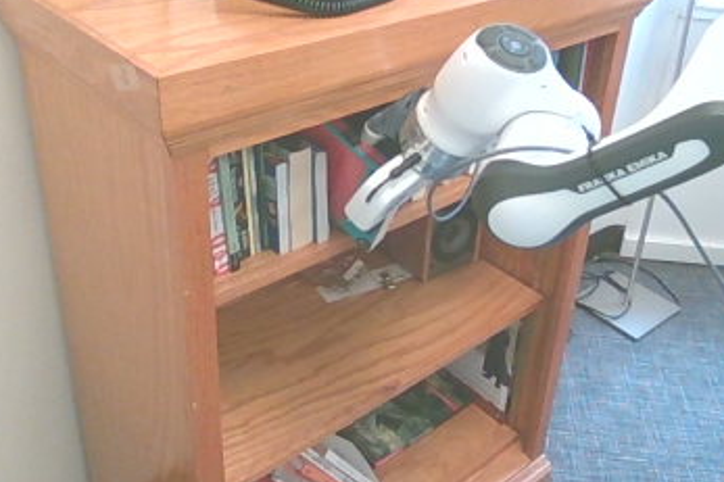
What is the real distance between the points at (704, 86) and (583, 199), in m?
0.139
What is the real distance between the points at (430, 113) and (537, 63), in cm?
12.6
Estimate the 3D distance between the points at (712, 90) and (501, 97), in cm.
19.3
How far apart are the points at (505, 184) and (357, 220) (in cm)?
20.7
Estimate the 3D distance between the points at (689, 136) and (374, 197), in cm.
32.4
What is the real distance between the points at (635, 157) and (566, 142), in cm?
10.1
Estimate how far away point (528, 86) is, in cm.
79.3
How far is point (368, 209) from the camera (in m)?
0.900
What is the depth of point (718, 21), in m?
0.704
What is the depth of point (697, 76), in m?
0.683
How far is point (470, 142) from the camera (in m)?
0.859
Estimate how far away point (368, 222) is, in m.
0.908
